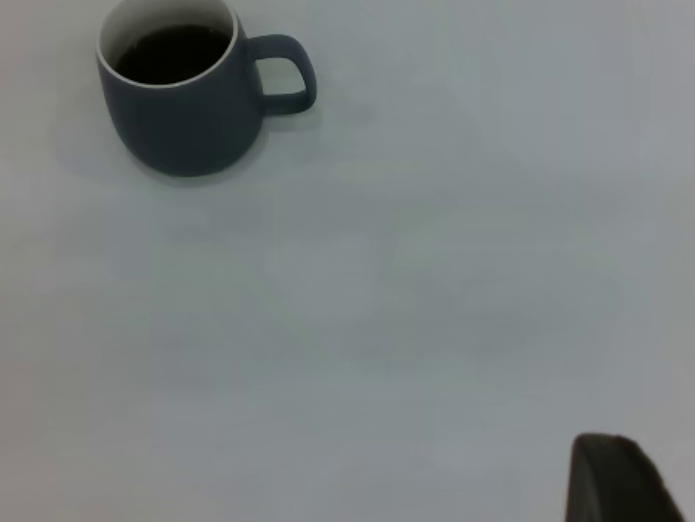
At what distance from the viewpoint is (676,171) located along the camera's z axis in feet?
1.895

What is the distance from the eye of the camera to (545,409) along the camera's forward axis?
1.645 feet

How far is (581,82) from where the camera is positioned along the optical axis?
24.05 inches

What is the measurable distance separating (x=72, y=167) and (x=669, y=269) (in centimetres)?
37.4

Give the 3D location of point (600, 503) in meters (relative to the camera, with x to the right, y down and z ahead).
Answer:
(0.028, 0.027, 0.103)

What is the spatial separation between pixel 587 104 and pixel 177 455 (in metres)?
0.345

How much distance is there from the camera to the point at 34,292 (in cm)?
53.4

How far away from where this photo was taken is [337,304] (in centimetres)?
53.1

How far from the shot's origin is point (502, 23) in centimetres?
63.6

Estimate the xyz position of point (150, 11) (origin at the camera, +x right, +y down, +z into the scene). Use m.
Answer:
(-0.121, -0.154, 0.555)

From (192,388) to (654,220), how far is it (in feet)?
0.972

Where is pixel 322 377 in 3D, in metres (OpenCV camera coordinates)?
(-0.014, 0.065, 0.509)

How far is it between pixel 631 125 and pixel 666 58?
64 mm

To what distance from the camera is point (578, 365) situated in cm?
51.4

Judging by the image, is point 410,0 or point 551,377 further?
point 410,0

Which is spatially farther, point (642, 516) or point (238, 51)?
point (238, 51)

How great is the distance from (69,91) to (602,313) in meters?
0.372

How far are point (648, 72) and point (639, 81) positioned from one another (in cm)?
1.0

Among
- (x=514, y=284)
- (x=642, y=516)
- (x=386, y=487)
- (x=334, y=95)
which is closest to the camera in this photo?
(x=642, y=516)

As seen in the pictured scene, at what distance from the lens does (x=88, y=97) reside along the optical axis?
1.978 ft

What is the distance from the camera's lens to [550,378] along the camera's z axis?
510mm

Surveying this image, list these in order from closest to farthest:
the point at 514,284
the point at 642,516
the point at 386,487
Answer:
the point at 642,516, the point at 386,487, the point at 514,284

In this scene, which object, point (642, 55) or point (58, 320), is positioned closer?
point (58, 320)
